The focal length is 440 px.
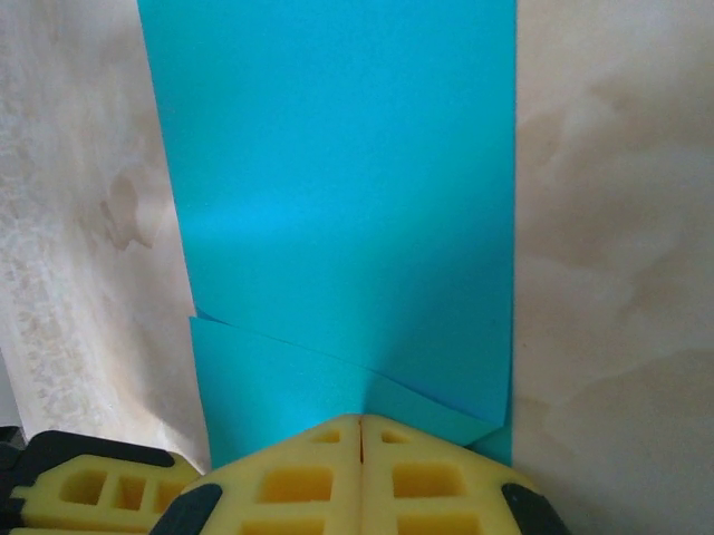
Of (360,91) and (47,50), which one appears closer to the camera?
(360,91)

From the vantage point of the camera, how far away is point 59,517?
4.34 inches

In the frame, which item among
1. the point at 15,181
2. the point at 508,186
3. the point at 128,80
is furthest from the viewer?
the point at 15,181

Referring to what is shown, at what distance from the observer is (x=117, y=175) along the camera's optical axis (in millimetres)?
158

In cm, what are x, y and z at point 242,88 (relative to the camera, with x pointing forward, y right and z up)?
(9.8, -2.6, 4.1)

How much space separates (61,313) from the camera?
0.271m

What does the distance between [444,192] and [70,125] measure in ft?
0.593

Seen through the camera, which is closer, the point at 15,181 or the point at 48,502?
the point at 48,502

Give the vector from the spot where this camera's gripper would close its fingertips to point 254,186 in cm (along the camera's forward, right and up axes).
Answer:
(1.0, -2.5, 5.5)

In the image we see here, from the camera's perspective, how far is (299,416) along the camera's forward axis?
0.366 ft

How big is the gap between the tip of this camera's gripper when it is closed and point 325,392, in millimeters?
14

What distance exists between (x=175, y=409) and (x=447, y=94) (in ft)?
0.517

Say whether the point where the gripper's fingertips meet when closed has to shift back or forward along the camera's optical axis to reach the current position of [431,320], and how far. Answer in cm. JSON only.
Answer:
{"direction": "back", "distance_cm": 1.7}

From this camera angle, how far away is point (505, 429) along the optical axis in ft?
0.231

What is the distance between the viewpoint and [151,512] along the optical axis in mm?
121

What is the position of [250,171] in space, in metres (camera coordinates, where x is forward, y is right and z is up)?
(0.103, -0.025, 0.024)

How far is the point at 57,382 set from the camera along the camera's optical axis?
33.6cm

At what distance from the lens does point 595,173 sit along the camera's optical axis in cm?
5.4

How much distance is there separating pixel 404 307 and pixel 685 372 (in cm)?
4.2

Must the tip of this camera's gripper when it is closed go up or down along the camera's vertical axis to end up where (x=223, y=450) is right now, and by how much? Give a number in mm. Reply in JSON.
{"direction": "down", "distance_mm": 26}

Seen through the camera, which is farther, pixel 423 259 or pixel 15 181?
pixel 15 181

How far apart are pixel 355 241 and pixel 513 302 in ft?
0.107

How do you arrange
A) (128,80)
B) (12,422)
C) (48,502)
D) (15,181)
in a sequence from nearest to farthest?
1. (48,502)
2. (128,80)
3. (15,181)
4. (12,422)

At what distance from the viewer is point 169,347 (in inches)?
6.34

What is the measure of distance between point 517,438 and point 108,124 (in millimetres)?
161

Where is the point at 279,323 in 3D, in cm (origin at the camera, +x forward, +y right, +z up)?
(10.9, -1.9, -1.3)
